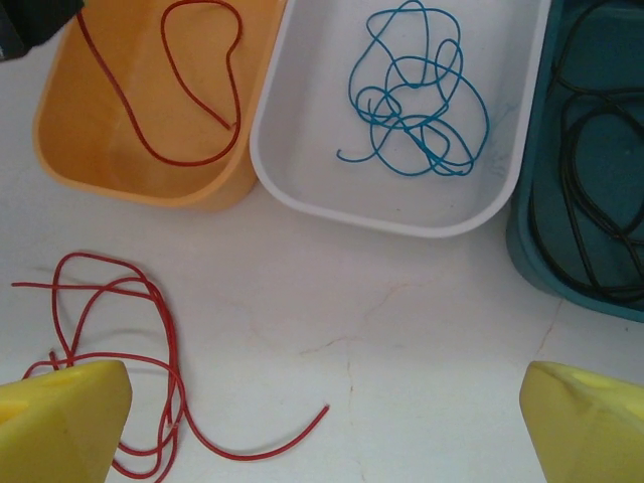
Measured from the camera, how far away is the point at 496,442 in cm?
25.8

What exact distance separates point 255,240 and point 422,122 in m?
0.157

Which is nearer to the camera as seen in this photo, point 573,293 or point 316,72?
point 573,293

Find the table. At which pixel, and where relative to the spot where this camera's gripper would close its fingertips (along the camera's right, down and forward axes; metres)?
[401,332], offset (0.057, 0.031, 0.185)

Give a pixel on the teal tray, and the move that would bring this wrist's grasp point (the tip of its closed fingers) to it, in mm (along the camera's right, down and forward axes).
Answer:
(533, 253), offset (114, -27, 119)

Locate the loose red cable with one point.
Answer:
(169,347)

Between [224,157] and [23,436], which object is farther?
[224,157]

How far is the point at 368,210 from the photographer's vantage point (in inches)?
11.66

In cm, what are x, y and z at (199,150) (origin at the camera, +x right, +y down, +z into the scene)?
(-10.0, -7.6, 32.7)

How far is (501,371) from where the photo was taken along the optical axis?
265mm

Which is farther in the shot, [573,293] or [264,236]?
[264,236]

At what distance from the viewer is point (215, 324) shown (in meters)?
0.302

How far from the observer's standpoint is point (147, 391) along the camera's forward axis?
11.85 inches

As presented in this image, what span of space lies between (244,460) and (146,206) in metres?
0.212

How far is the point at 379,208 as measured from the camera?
29.5 cm

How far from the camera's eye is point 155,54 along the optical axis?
0.350 m

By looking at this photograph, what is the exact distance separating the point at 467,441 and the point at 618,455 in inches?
8.79

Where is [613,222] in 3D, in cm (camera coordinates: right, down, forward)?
(19.7, -1.3, 26.2)

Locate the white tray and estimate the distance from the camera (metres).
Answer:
[302,172], 0.309 metres

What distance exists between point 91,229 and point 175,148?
0.100 m

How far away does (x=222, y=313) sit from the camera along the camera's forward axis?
30.3 centimetres
